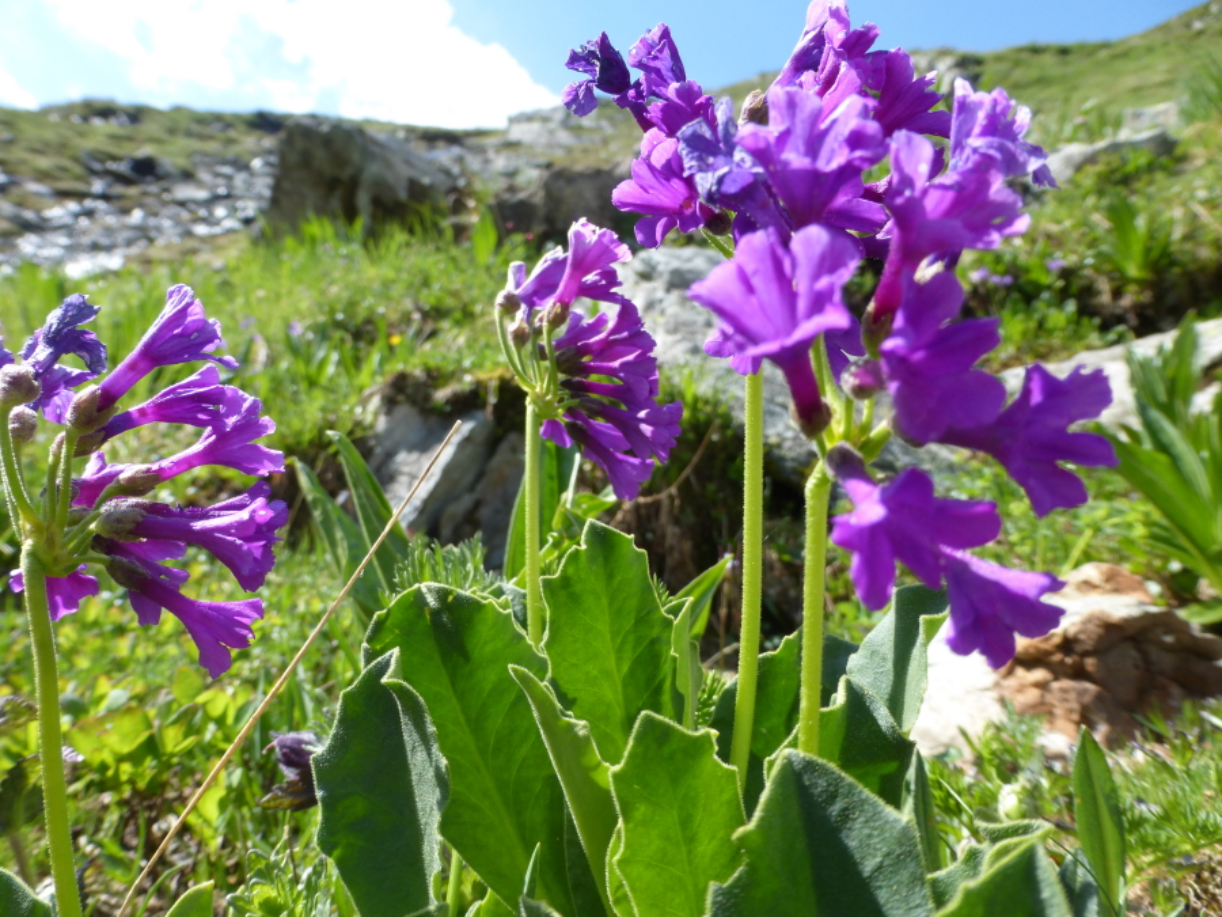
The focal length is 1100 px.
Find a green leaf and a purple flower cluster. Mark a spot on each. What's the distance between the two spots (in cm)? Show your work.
Green leaf: pixel (608, 639), depth ≈ 15.9 cm
Purple flower cluster: pixel (121, 484), depth ≈ 14.2 cm
Gap in the image plane ≈ 6.7 cm
Depth gap = 15.9 - 14.2 = 1.7 cm
Total distance = sqrt(gap in the image plane^2 + depth gap^2) = sqrt(6.7^2 + 1.7^2) = 6.9 cm
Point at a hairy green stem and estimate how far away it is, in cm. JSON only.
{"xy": [747, 580], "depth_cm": 13.3}
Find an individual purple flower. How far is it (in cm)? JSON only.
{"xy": [782, 306], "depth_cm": 10.8}
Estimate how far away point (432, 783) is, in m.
0.140
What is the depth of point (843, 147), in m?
0.113
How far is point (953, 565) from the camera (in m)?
0.109
